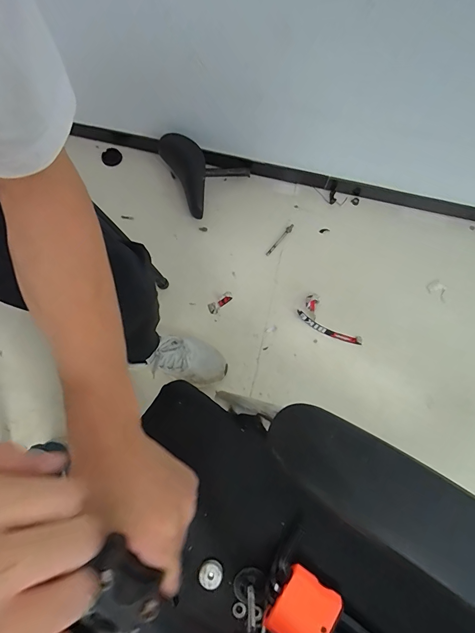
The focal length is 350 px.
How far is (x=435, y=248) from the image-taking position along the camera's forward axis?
97.0 cm

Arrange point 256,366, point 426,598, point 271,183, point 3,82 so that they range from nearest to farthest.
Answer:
1. point 3,82
2. point 426,598
3. point 256,366
4. point 271,183

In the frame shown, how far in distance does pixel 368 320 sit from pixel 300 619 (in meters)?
0.745

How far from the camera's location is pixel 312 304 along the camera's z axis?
86.0 centimetres

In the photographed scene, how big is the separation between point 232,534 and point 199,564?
38 millimetres

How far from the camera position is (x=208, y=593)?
0.313 meters

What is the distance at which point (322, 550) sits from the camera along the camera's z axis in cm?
32.5

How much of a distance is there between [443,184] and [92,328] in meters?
0.888

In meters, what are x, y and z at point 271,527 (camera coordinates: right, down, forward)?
(0.032, 0.200, 0.331)

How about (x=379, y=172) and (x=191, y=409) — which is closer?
(x=191, y=409)

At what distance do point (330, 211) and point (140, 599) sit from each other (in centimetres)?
93.5

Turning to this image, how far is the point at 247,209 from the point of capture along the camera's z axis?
968 mm

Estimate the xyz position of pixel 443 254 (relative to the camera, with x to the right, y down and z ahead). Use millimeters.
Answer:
(562, -168, 956)

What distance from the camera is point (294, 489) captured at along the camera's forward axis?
33.2 centimetres

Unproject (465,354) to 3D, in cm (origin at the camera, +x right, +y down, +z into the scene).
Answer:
(54.8, 9.0, 84.2)

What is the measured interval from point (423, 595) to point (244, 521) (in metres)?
0.175

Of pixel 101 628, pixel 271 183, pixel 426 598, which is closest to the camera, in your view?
pixel 101 628

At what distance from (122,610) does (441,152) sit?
849mm

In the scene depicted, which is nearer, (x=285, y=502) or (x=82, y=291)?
(x=82, y=291)

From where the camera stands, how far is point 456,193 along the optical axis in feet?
2.806

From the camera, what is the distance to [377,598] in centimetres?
32.1

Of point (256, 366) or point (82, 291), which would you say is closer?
point (82, 291)

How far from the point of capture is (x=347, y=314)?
954 millimetres
